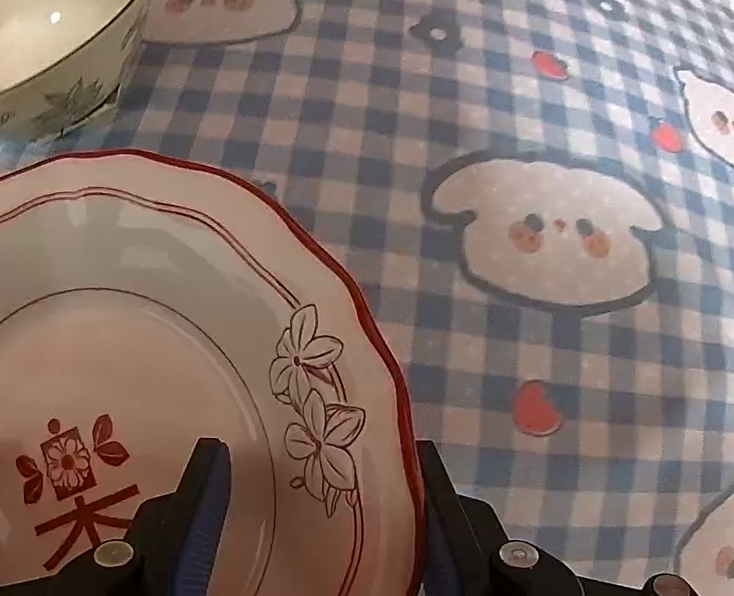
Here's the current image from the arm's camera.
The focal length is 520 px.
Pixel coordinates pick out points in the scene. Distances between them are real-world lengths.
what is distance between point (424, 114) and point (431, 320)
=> 9.8 centimetres
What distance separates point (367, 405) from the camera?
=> 10.1 centimetres
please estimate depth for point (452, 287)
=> 20.6 centimetres
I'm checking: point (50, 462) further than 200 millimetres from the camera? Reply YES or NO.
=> NO
